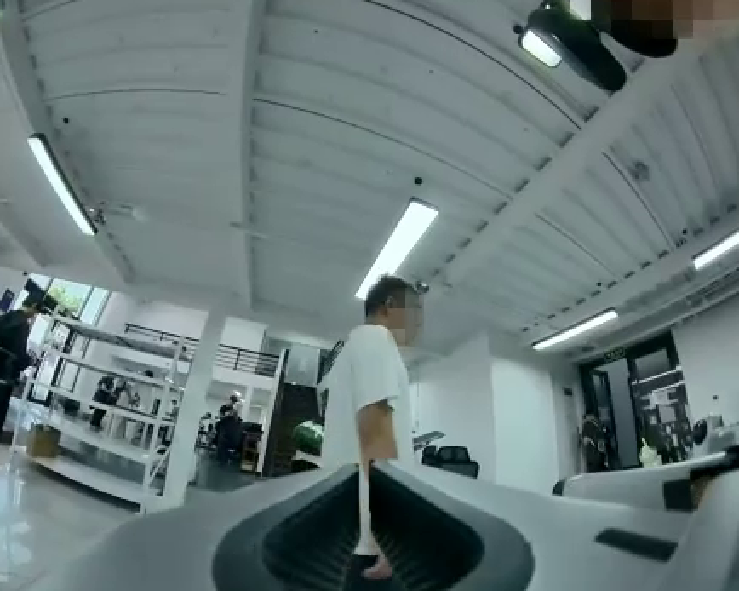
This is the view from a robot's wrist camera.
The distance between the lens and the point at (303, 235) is 248 cm.
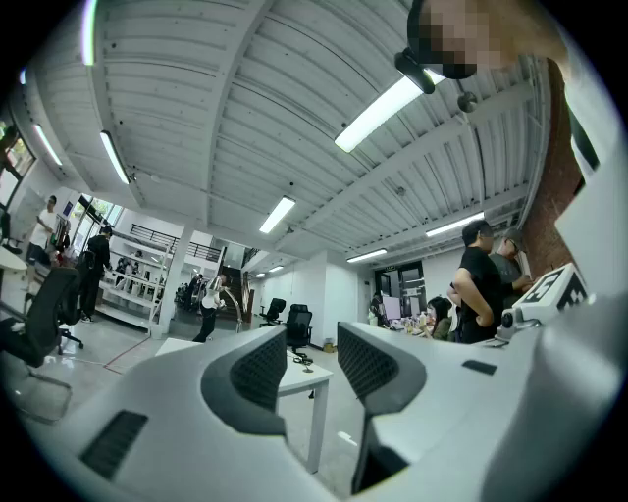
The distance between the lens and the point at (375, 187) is 220 cm.
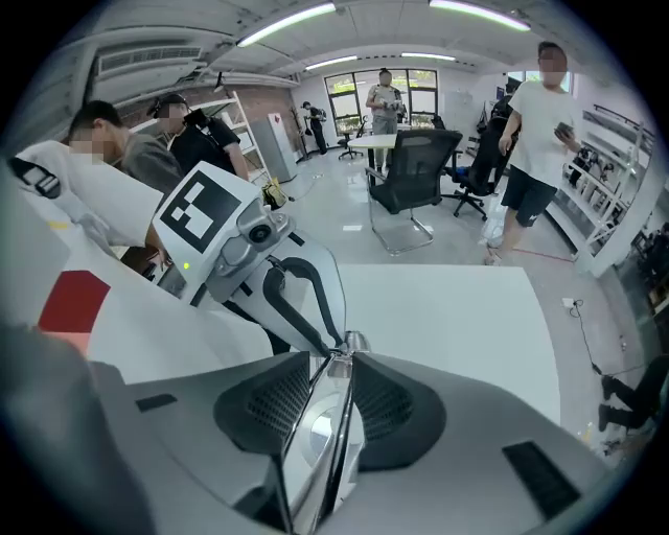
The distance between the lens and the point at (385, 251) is 148 cm.
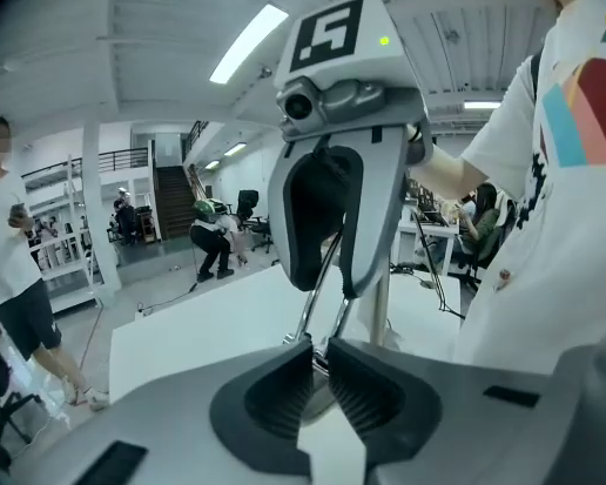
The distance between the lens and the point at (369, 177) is 9 cm.
